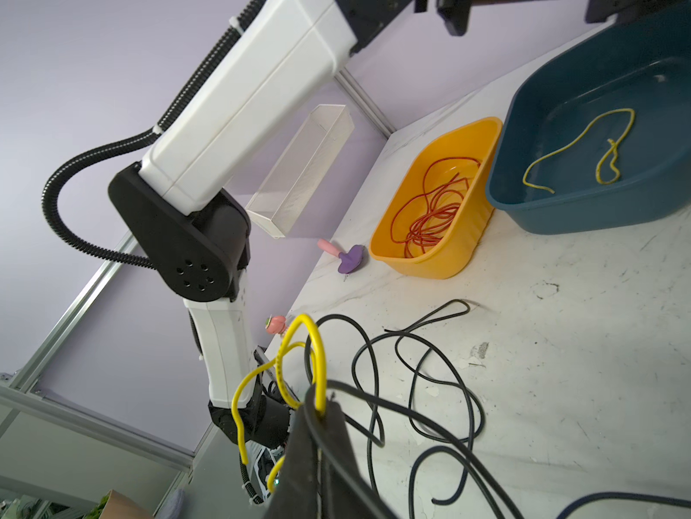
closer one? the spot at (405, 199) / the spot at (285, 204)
spot at (405, 199)
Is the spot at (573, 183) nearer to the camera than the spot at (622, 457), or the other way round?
spot at (622, 457)
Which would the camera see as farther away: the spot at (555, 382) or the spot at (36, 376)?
spot at (36, 376)
